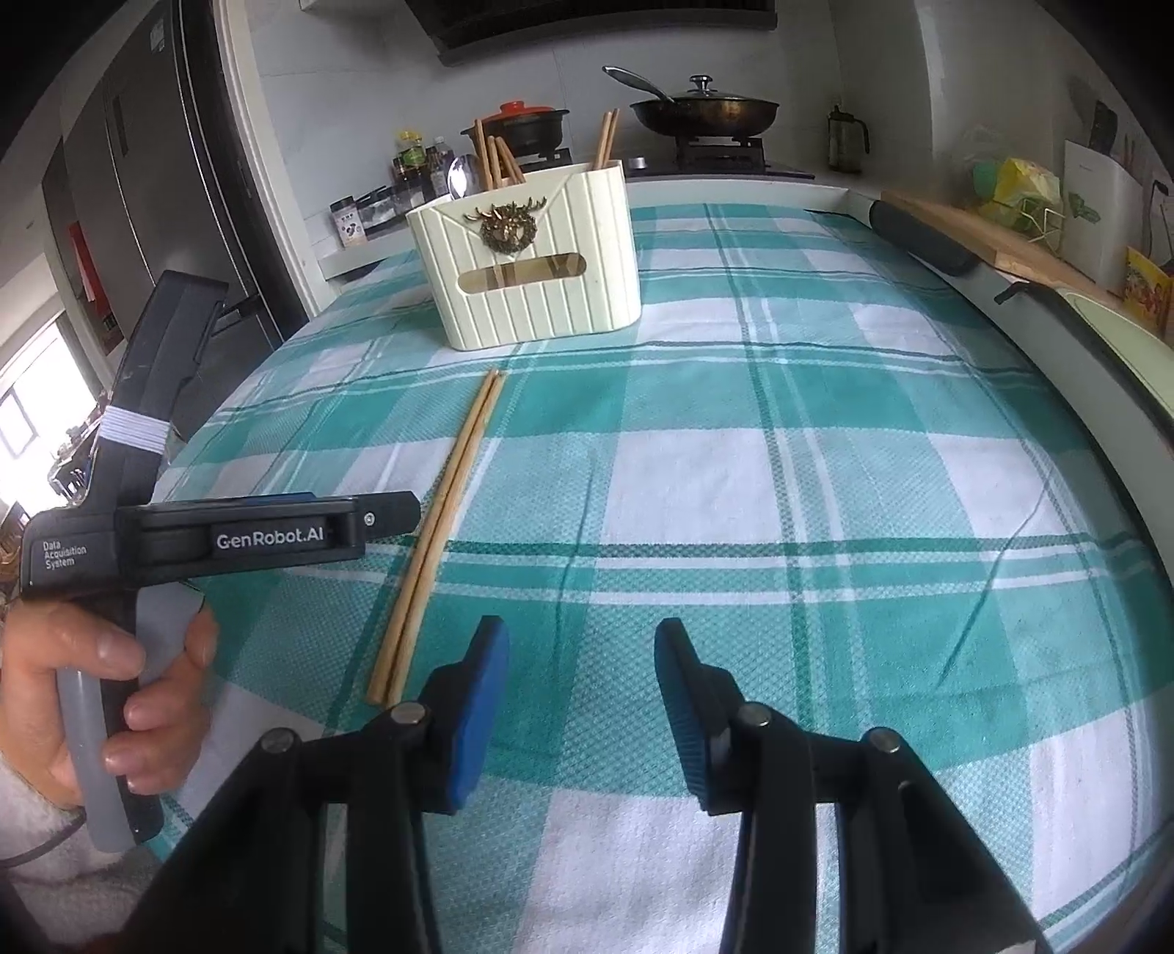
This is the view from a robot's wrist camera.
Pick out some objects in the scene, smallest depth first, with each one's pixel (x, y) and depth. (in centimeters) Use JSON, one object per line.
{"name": "wooden chopstick", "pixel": [378, 684], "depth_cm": 15.7}
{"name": "wooden chopstick", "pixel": [406, 643], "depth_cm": 16.9}
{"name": "white utensil holder", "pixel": [578, 274], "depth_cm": 29.1}
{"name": "metal spoon", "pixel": [463, 174], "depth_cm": 32.0}
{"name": "black pot", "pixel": [536, 133], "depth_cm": 72.7}
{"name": "seasoning jar", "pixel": [348, 223], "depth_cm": 73.3}
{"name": "seasoning jar", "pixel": [412, 155], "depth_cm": 89.1}

